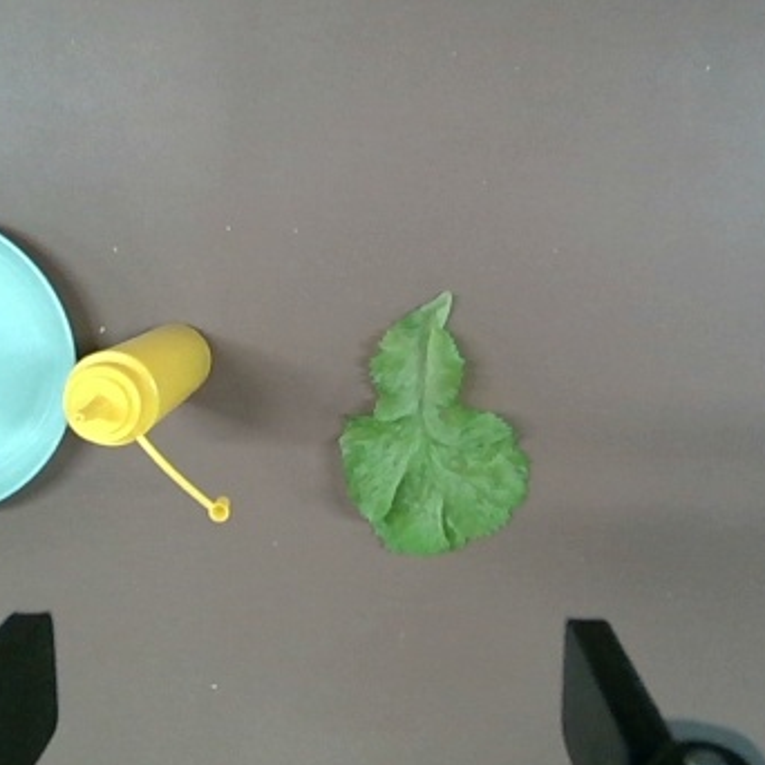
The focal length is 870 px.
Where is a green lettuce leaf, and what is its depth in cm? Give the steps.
Position in the image: (437, 466)
Endpoints: (378, 346), (469, 541)
Apparent size = sqrt((469 - 378)**2 + (541 - 346)**2) = 215 px
True size ~ 14.3 cm
Depth = focal length * true size / apparent size = 870 * 14.3 / 215 = 57.9 cm
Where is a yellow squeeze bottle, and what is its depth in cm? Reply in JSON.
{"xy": [124, 388], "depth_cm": 41.3}
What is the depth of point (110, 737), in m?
0.599
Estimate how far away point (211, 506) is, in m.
0.430
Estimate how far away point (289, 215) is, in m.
0.551
